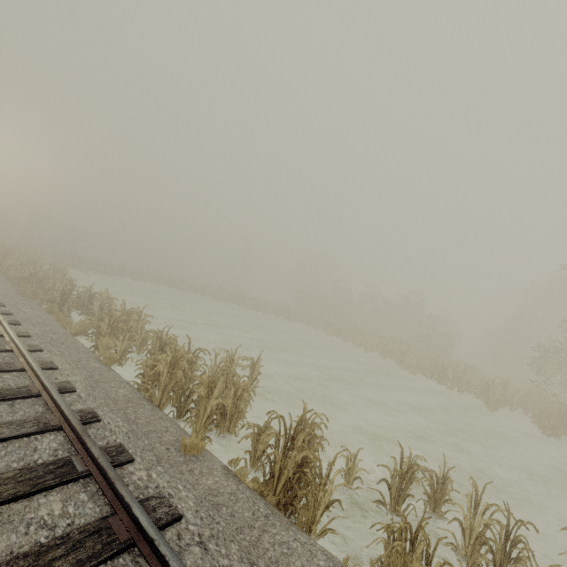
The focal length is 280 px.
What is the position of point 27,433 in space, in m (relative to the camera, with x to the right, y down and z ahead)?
(-3.66, 2.14, 4.04)

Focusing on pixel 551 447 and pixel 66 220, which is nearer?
pixel 551 447

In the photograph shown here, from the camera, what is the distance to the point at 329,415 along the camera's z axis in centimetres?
1040

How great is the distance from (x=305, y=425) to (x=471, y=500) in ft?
10.2

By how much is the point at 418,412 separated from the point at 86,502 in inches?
523

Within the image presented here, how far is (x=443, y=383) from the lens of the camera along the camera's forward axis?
733 inches

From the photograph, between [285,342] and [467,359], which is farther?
[467,359]

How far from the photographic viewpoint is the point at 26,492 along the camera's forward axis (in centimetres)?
314

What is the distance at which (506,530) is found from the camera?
4.24 metres

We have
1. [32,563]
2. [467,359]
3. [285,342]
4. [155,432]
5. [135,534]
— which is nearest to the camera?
[32,563]

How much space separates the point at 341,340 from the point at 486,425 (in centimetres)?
1636

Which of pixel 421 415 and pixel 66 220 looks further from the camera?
pixel 66 220

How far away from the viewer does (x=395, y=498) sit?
5.29 m

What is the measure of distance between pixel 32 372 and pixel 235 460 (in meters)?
4.54

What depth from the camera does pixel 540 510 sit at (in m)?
7.35

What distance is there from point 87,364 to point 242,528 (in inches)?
234

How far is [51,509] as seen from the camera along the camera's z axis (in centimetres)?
308

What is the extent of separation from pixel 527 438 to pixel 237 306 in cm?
3110

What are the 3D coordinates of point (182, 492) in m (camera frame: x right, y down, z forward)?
(-1.34, 2.78, 3.78)

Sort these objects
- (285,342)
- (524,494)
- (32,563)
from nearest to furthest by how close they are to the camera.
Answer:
(32,563) → (524,494) → (285,342)

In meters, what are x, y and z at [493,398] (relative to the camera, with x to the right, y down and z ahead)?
(11.11, 6.09, 15.04)

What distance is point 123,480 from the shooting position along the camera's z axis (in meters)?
3.70
